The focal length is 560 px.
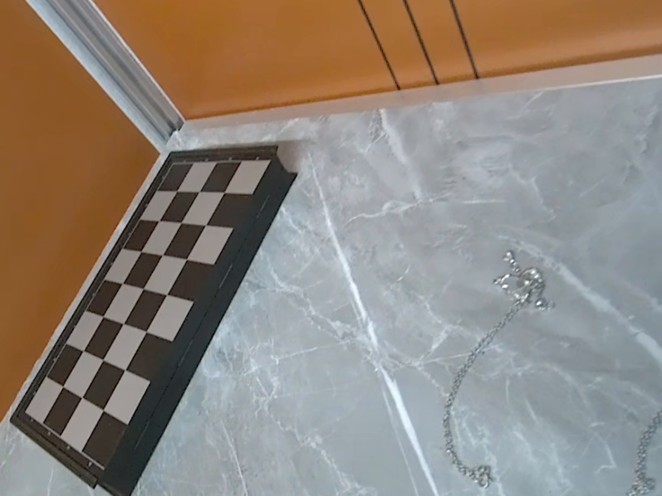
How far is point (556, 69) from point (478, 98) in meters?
0.057

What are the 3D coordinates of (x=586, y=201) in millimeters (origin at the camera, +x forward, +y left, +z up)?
(394, -151, 24)

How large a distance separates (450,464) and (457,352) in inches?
2.64

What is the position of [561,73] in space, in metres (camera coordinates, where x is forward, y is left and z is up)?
(0.481, -0.164, 0.119)

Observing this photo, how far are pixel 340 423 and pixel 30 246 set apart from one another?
455mm

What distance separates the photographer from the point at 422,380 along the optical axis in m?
0.367

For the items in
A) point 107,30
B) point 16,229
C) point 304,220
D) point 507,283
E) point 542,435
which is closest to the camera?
point 542,435

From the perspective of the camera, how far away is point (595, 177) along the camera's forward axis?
40.2cm

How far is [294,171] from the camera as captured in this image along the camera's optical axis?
1.792 ft

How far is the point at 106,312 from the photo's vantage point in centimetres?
49.5

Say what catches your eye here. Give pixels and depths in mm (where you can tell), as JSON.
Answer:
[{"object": "loose chain", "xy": [527, 289]}, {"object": "chessboard", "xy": [156, 323], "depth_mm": 452}]

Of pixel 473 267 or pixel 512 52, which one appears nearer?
pixel 473 267

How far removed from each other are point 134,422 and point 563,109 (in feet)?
1.240

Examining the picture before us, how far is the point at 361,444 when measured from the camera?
14.09 inches

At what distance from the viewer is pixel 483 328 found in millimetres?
371

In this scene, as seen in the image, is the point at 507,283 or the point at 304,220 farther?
the point at 304,220

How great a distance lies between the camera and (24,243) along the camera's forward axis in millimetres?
610

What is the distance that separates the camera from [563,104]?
448mm
